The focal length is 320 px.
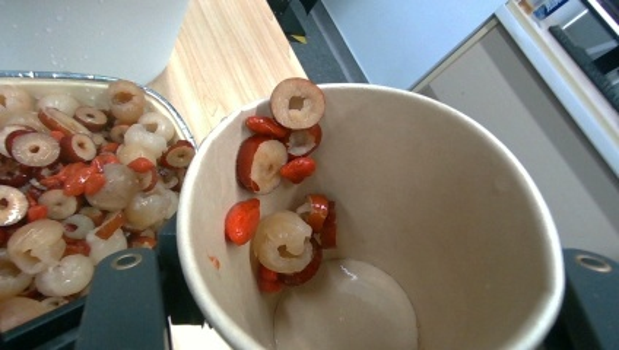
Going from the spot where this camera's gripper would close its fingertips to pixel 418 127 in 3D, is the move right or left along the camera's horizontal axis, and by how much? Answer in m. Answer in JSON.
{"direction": "right", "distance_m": 0.025}

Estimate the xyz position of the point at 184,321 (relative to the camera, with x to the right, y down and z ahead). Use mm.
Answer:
(-28, 33, 70)

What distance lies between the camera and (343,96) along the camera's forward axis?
0.335ft

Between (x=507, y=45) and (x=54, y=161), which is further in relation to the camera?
(x=507, y=45)

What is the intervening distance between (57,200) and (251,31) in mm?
427

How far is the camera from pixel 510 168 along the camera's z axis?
0.076 metres

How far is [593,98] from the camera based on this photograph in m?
1.068

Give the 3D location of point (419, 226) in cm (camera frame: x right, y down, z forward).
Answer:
(4.2, 1.9, 11.8)

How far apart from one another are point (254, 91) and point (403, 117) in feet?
1.214

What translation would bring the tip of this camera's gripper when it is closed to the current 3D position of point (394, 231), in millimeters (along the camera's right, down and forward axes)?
(28, 15, 21)

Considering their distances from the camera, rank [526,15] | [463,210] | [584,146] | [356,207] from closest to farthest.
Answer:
[463,210] → [356,207] → [584,146] → [526,15]

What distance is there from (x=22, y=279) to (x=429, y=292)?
16.5cm

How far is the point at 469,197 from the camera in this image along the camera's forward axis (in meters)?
0.089

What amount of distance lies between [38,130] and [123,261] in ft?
0.420

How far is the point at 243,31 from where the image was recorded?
48.5 cm

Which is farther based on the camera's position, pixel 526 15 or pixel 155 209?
pixel 526 15

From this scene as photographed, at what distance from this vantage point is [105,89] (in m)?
0.191

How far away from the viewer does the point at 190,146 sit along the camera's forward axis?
190 millimetres

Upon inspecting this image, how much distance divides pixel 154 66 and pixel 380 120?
31.0cm

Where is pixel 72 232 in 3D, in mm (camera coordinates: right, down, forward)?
(-109, 26, 146)

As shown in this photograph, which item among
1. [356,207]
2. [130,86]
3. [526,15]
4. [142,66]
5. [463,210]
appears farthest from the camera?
[526,15]

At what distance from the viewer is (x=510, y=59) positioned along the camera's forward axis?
1.171m

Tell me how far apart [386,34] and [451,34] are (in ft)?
1.071

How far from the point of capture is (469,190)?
8.9 cm

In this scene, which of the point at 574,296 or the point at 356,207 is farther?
the point at 356,207

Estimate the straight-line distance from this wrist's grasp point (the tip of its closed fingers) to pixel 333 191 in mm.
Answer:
26

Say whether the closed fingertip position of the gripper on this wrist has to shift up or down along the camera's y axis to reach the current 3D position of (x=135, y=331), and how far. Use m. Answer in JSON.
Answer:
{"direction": "down", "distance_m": 0.017}
